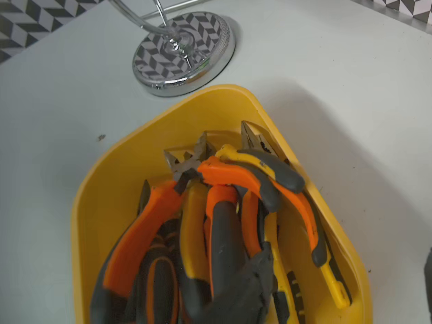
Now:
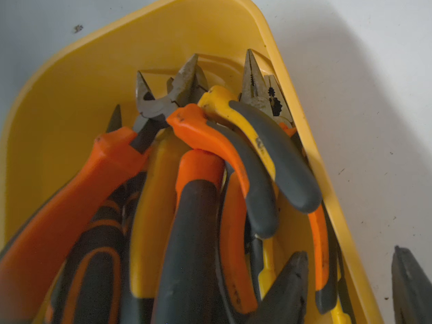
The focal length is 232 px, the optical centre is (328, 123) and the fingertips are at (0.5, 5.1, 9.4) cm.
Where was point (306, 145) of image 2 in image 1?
[293, 162]
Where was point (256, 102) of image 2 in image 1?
[254, 149]
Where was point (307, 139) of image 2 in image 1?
[293, 159]
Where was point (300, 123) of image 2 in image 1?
[288, 152]
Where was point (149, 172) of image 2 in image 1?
[184, 210]
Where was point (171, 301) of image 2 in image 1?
[222, 255]
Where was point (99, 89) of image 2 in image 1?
[135, 167]
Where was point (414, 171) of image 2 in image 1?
[371, 175]
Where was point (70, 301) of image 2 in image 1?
[145, 287]
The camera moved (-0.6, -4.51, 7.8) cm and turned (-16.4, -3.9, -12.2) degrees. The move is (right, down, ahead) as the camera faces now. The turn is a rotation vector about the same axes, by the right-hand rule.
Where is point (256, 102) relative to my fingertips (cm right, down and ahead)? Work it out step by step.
In image 1: (254, 149)
Lens distortion: small, but non-square pixels can throw off triangulation
Depth: about 16.8 cm
Right of the camera = (x - centre x) * depth / focal length = (256 - 328) * 16.8 / 232 = -5.2 cm
Down from the camera = (y - centre y) * depth / focal length = (102 - 123) * 16.8 / 232 = -1.5 cm
Offset = (right, down, depth) - fingertips = (-5.2, -1.5, 16.8) - (0.5, 5.1, 9.4) = (-5.7, -6.6, 7.4) cm
If I closed now, would that point be between the fingertips? no
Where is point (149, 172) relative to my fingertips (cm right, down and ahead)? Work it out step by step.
In image 1: (184, 210)
Lens distortion: small, but non-square pixels can throw off triangulation
Depth: about 14.1 cm
Right of the camera: about -11.0 cm
Down from the camera: about 2.8 cm
Offset = (right, down, depth) - fingertips = (-11.0, 2.8, 14.1) - (0.5, 5.1, 9.4) = (-11.5, -2.3, 4.7) cm
If I closed now, would that point be between the fingertips? no
